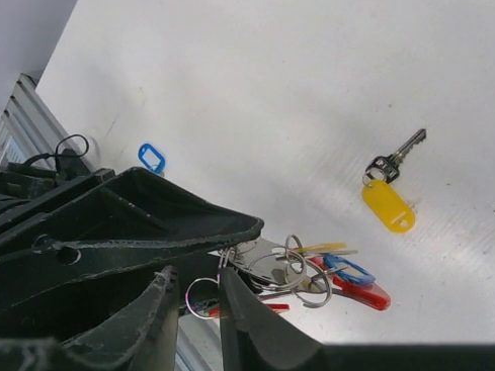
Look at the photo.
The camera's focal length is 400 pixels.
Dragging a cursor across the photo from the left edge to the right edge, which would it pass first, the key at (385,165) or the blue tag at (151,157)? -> the blue tag
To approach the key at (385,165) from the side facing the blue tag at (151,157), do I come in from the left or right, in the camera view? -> left
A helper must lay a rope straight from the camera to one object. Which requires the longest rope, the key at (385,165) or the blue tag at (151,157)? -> the blue tag
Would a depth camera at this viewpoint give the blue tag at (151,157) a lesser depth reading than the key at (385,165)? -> no
